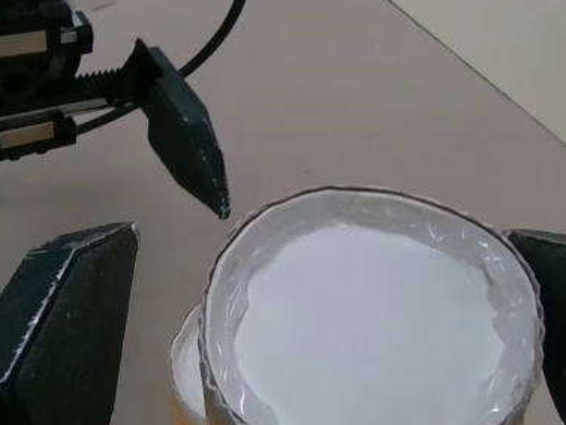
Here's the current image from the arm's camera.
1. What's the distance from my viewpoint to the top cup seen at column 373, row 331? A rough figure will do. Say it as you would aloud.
Ninety-seven millimetres
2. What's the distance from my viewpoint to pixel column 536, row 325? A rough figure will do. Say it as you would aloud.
Eighty-three millimetres
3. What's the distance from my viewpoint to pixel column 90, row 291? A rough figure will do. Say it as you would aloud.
Eighty millimetres
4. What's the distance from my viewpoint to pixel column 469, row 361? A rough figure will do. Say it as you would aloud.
Eighty-six millimetres
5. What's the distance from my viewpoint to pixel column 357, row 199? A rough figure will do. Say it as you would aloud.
One hundred eleven millimetres
